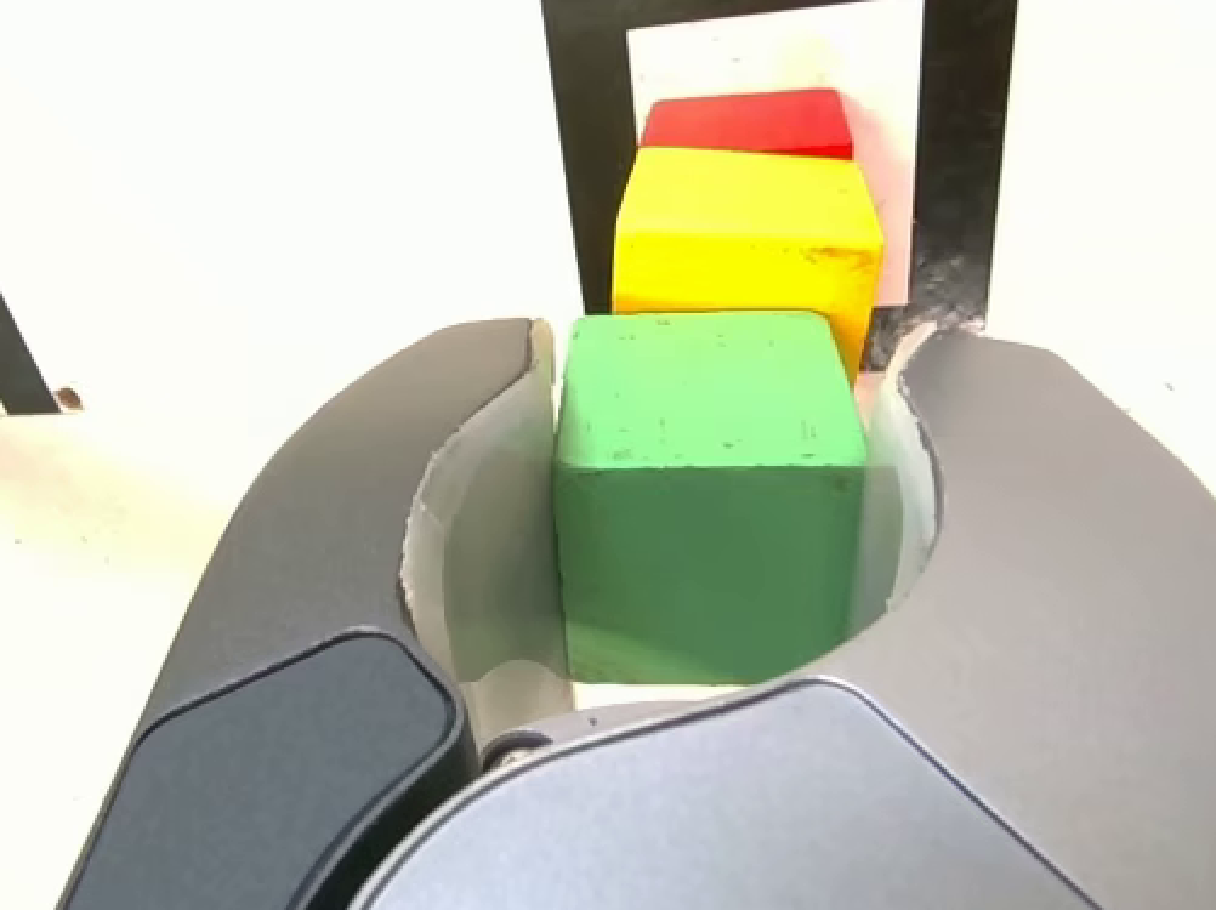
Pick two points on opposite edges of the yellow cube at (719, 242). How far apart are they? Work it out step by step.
Real size ≈ 3.9 cm
Opposite edges: (620, 221), (877, 276)
Apparent size = √((877 - 620)² + (276 - 221)²) = 263 px
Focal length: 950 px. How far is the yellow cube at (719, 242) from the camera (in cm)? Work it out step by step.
Depth = focal length · real size / apparent size = 950 · 3.9 / 263 = 14.1 cm
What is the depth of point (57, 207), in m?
0.255
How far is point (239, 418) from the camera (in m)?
0.284
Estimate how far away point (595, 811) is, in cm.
5.6
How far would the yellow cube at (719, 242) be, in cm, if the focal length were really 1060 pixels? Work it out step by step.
Depth = focal length · real size / apparent size = 1060 · 3.9 / 263 = 15.7 cm
